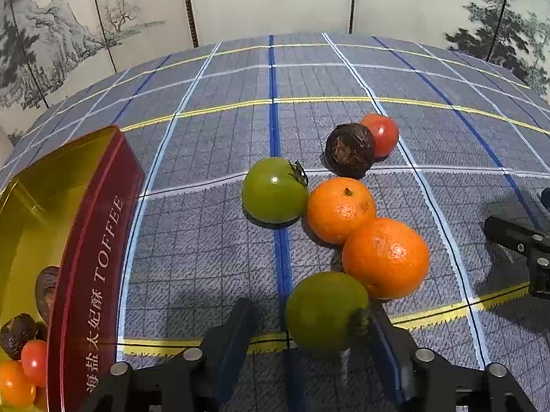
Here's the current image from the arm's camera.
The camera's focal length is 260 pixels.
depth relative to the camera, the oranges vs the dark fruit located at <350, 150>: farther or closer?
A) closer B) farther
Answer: A) closer
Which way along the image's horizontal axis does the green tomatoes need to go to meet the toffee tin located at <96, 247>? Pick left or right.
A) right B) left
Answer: B) left
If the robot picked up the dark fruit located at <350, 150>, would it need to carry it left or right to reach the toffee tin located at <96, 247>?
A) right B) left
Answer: B) left
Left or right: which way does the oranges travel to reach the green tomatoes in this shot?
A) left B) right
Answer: A) left
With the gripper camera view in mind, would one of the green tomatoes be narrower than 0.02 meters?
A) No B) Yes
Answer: A) No
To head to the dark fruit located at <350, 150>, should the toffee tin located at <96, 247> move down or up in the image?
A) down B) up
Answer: B) up
